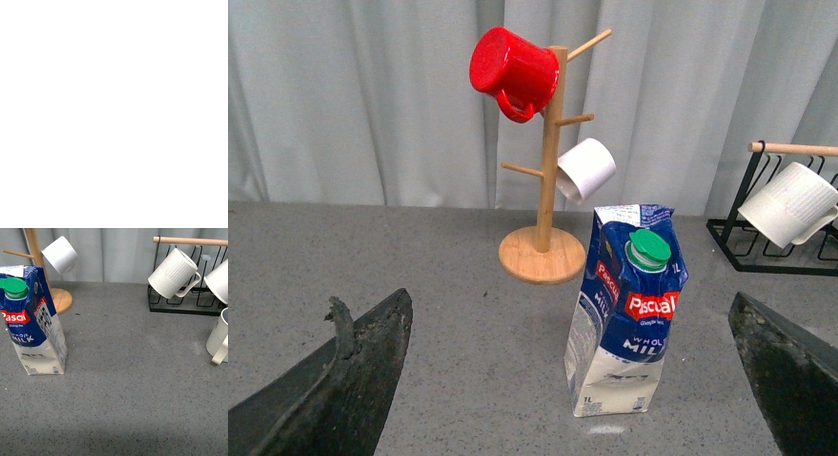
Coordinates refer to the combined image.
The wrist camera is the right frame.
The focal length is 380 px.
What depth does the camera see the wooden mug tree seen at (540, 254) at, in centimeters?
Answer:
56.2 cm
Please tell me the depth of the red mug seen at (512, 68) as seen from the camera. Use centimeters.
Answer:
36.9 cm
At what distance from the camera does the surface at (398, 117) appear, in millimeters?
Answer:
597 mm
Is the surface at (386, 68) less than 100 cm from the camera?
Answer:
yes
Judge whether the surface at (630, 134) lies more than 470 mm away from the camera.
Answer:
yes
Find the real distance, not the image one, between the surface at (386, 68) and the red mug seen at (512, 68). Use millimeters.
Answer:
283 mm
